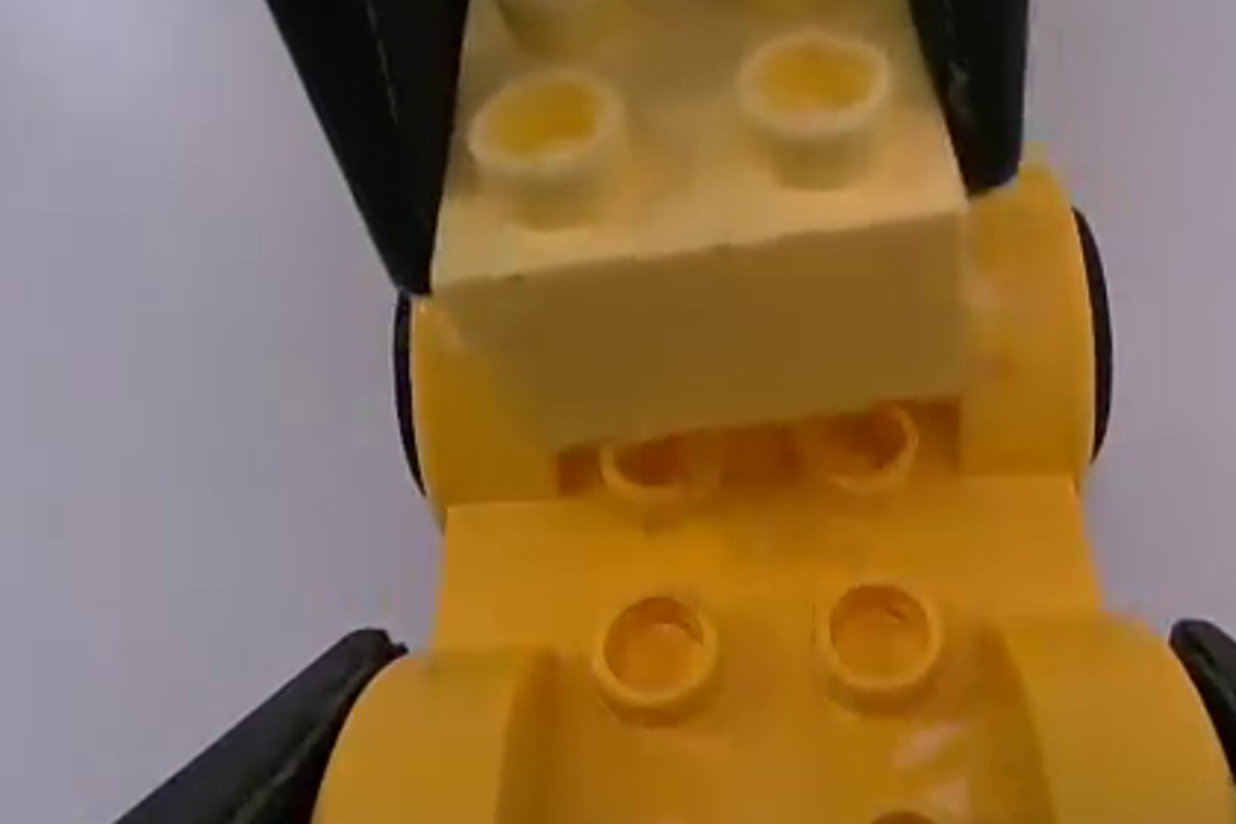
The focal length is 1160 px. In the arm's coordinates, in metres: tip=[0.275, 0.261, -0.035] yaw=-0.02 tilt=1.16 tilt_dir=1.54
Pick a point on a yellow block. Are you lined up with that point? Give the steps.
Yellow block: at (701, 228)
Going straight down, the gripper lands at: (788, 695)
Gap right in the image ≈ -0.004 m
Gap up in the image ≈ 0.014 m
Image right, in the arm's axes = (cos(yaw), sin(yaw)) = (cos(-0.02), sin(-0.02)) = (1.000, -0.020)
Image up, in the arm's axes = (-sin(yaw), cos(yaw)) = (0.020, 1.000)
Move = gap right · image right + gap up · image up = -0.004 · (1.000, -0.020) + 0.014 · (0.020, 1.000) = (-0.004, 0.014) m
New position = tip + move = (0.275, 0.261) + (-0.004, 0.014) = (0.271, 0.275) m
Distance to move = √((-0.004)² + 0.014²) = 0.015 m
Lined up (within 0.02 m)? 0.015 < 0.02, so yes
